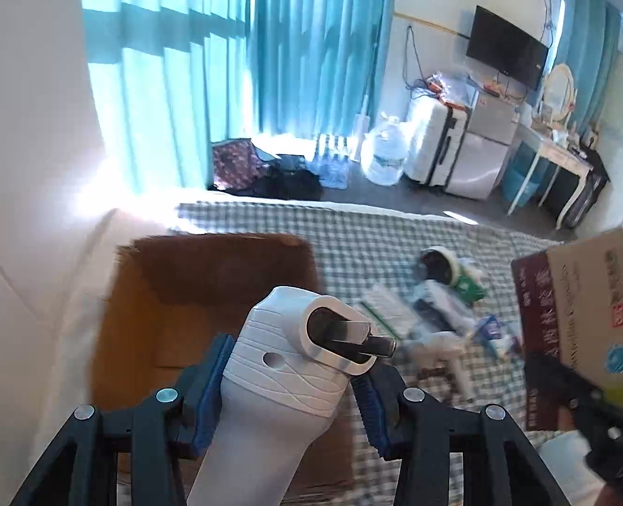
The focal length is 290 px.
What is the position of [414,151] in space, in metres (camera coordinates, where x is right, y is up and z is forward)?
(0.662, 0.648, 1.692)

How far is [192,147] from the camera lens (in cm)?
101.3

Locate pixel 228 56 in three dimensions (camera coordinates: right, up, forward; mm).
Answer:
(-425, 1084, 1276)

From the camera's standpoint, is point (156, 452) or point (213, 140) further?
point (213, 140)

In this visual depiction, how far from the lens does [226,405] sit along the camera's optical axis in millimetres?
81

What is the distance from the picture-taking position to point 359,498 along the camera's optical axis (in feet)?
0.81

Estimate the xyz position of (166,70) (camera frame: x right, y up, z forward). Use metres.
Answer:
(-0.442, 0.591, 0.702)

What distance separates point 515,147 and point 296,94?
1739mm

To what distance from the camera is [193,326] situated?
0.37m

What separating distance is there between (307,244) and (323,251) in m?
0.18

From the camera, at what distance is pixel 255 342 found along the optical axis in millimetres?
86

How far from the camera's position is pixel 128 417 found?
0.06m

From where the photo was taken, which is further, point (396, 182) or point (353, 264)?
point (396, 182)

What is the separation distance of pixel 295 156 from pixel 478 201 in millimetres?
1364

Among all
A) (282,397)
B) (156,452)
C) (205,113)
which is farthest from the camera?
(205,113)

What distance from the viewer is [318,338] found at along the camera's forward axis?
0.09 meters

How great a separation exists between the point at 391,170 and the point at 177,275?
165.3 centimetres

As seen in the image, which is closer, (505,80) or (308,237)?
(308,237)

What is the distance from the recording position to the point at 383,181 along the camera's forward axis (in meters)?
1.79

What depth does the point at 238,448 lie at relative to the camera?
0.253ft

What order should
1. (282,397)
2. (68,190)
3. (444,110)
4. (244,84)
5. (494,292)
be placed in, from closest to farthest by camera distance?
(282,397)
(68,190)
(494,292)
(444,110)
(244,84)

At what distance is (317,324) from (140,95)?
0.89 m

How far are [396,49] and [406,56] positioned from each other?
3.10 inches
